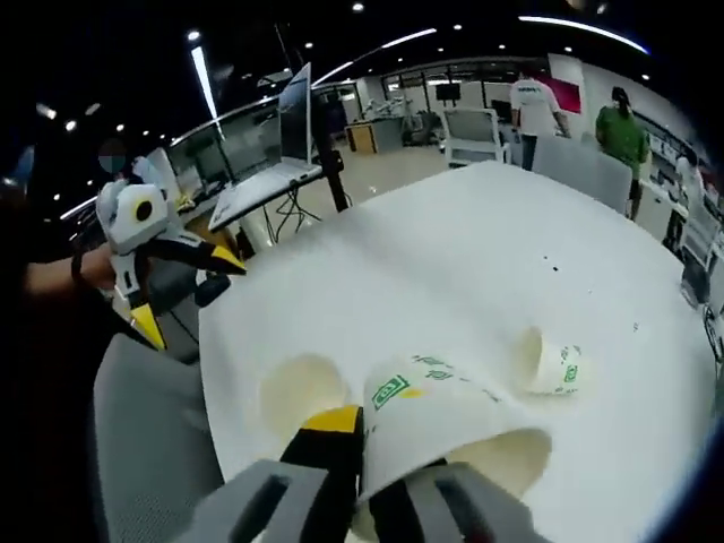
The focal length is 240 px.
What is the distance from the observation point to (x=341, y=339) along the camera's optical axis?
0.315 meters

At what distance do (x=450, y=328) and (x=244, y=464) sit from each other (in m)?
0.311

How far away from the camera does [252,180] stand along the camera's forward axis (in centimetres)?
59.8

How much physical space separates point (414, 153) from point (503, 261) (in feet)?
14.691

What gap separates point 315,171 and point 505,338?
1.482 ft

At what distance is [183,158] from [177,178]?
18.27 inches

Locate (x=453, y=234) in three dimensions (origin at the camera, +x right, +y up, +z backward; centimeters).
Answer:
(18.1, 11.2, -44.7)

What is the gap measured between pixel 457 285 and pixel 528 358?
17.0 centimetres

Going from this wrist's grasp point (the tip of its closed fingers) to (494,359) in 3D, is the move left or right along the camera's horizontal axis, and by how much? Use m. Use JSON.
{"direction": "right", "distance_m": 0.146}

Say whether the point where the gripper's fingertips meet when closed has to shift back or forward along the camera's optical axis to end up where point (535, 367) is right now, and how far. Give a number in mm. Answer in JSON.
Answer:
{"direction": "forward", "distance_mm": 47}

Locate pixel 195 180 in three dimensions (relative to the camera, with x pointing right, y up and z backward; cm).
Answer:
(-379.9, 249.5, -397.5)

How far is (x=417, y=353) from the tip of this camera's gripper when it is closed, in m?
0.161

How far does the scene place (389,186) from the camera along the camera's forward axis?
2696mm

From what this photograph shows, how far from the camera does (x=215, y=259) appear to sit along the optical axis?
0.245 metres

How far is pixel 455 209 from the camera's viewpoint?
52.2 cm

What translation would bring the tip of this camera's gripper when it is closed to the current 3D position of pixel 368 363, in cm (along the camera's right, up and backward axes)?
(-0.5, -3.4, -15.3)

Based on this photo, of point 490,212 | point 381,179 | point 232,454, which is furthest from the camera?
point 381,179

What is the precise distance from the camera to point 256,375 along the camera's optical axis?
294 millimetres

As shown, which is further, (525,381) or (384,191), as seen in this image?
(384,191)

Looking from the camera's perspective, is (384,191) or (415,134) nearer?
(384,191)

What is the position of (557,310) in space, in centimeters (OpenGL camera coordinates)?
(28.8, -3.0, -26.7)

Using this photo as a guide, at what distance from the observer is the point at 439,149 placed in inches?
156.27

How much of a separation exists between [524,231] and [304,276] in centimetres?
46.7

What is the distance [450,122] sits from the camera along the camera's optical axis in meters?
1.411

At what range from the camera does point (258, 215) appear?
9.344 feet

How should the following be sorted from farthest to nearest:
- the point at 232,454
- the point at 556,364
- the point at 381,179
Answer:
the point at 381,179 > the point at 232,454 > the point at 556,364
